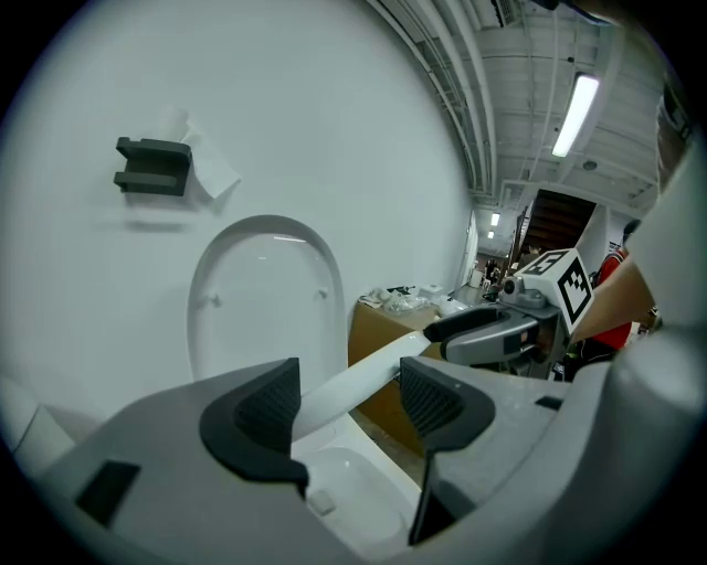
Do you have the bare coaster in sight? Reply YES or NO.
NO
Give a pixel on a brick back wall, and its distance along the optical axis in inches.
This photo doesn't show any brick back wall.
